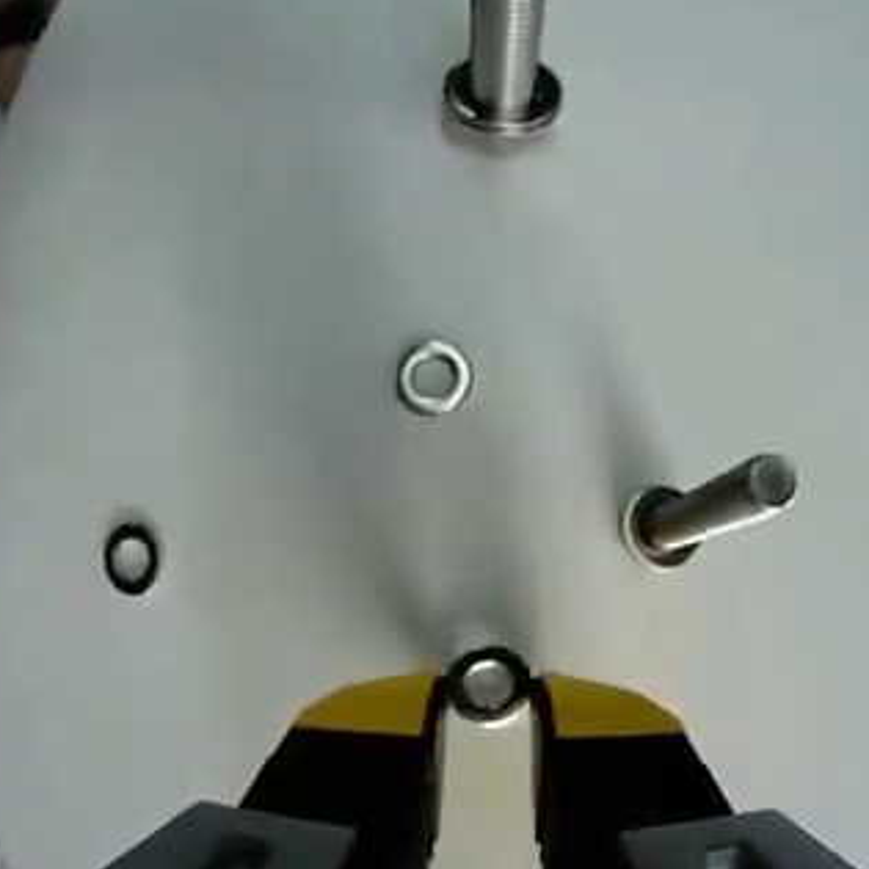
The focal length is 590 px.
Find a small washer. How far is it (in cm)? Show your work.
Pixel: (431, 362)
Edge pixels: (434, 340), (434, 415)
Apparent span = 415 - 340 = 75 px
Physical span: about 1.9 cm
Depth = focal length * physical span / apparent span = 590 * 1.9 / 75 = 14.9 cm
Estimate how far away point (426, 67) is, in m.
0.18
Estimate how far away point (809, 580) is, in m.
0.13
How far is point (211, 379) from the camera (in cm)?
14.6
